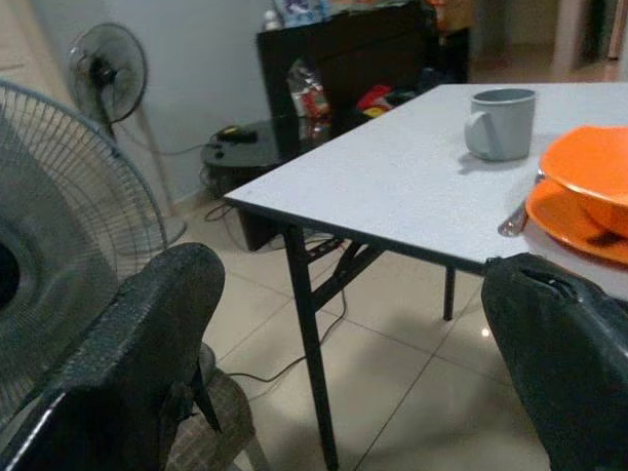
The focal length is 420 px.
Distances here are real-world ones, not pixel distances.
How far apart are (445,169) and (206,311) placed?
50.8cm

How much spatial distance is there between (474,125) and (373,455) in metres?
0.72

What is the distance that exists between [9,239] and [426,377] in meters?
0.90

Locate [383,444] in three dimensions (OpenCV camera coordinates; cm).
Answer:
(15.2, 45.9, 90.7)

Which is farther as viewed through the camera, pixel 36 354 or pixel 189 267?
pixel 36 354

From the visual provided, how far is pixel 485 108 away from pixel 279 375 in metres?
0.86

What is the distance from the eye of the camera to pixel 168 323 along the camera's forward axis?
0.07 meters

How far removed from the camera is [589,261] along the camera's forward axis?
1.114 feet

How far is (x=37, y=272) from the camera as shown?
48.1 cm

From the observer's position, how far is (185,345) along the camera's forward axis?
3.06 inches

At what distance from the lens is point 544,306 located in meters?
0.07

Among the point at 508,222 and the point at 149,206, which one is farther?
the point at 149,206

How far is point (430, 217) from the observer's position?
0.45 meters

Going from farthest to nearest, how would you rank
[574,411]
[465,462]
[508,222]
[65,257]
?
[465,462]
[65,257]
[508,222]
[574,411]

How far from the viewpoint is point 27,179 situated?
1.566 feet

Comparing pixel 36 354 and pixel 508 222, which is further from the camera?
pixel 36 354

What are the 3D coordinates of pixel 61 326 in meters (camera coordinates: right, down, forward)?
(-0.311, 0.112, 0.512)

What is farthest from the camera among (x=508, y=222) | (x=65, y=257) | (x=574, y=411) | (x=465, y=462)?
(x=465, y=462)

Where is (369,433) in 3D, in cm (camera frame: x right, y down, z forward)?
(12.6, 44.6, 93.3)

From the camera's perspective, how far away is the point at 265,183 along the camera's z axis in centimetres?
61.3

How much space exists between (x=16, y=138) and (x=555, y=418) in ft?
1.87

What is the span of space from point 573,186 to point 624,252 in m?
0.06

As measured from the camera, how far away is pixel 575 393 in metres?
0.07
